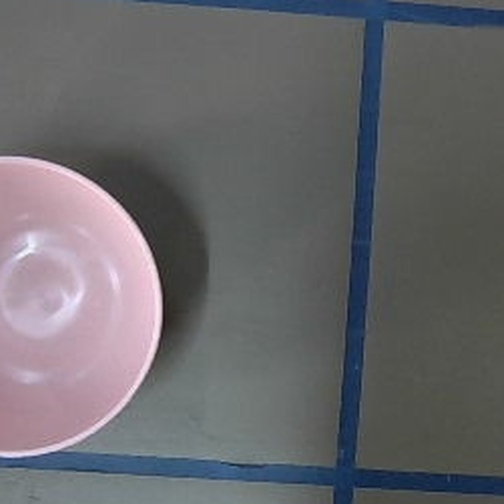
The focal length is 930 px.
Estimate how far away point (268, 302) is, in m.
0.471
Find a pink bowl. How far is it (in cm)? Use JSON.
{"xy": [9, 304], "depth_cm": 45.9}
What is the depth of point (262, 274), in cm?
47.0
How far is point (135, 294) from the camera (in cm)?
44.1
